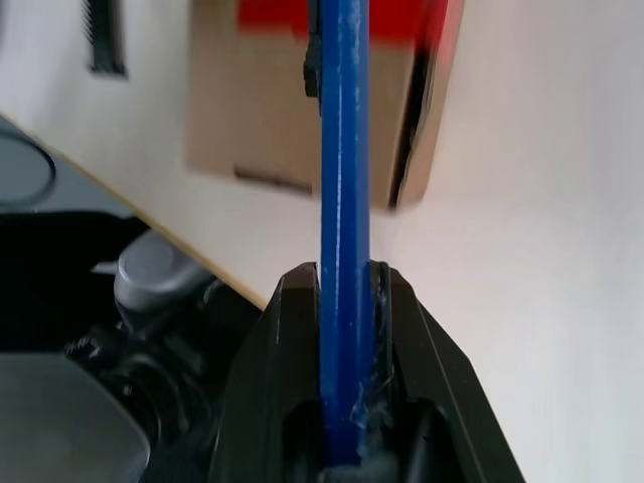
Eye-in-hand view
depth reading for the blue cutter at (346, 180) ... 6.7 centimeters
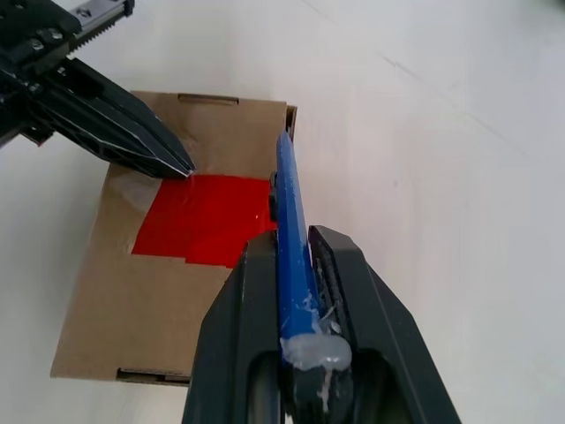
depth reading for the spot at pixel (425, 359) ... 5.8 centimeters
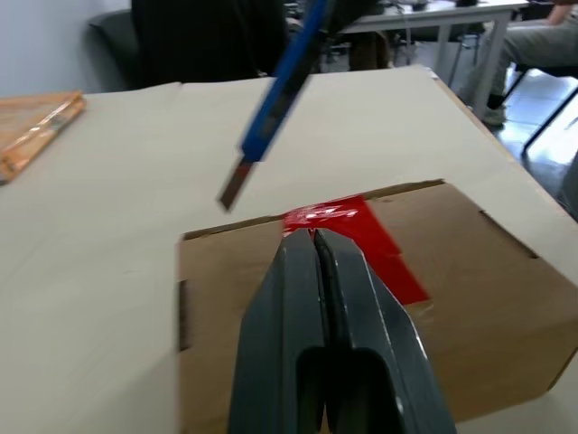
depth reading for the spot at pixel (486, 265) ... 14.9 centimeters
